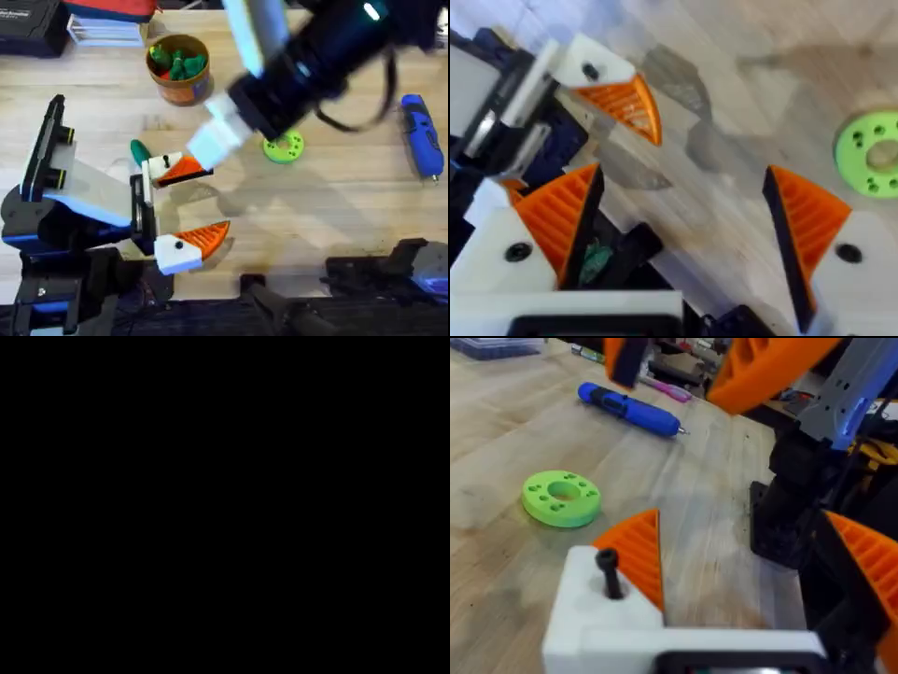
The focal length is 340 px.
Q: Checking: how far is the black screw located at [609, 571] from my camera right now? (Unit: centimeters)
A: 14.6
Q: What is the distance between the camera and the spot at [893, 446]? (Unit: centimeters)
A: 155.4
Q: How far off is the spot at [557, 528] from whoever took this picture? (Unit: centimeters)
A: 36.3
